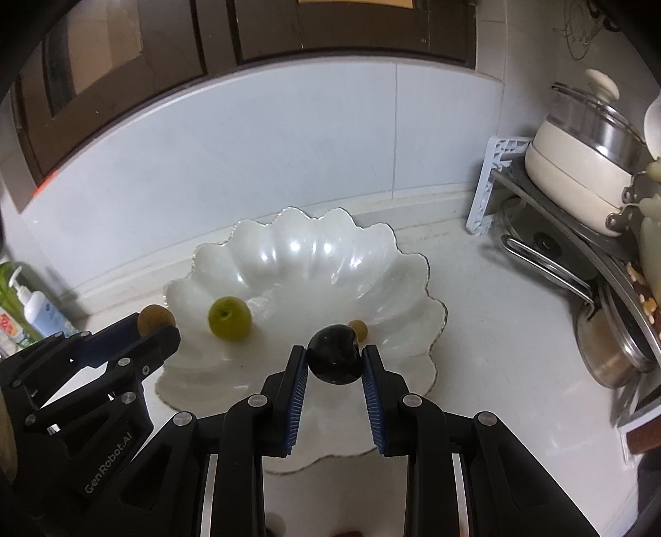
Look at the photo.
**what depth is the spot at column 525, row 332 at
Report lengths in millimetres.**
251 mm.

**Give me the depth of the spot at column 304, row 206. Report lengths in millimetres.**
330 mm.

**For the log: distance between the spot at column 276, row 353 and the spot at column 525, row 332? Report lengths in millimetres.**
301 mm.

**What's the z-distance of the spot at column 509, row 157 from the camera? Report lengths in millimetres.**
253 mm.

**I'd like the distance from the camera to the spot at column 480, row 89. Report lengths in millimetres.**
234 mm.

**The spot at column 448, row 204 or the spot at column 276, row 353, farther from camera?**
The spot at column 448, row 204.

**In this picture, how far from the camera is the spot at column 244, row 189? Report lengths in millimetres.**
286 mm.

